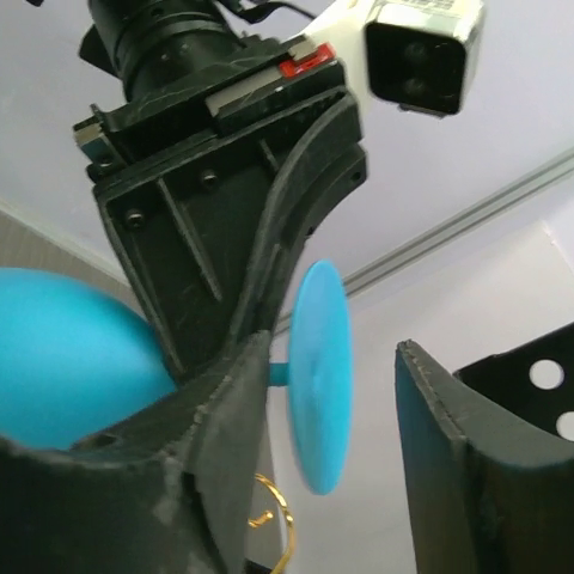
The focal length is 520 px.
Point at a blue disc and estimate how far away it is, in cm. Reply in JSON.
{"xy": [321, 370], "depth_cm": 16.9}
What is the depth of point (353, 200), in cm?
86.4
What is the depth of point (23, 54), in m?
0.600
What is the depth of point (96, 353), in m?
0.171
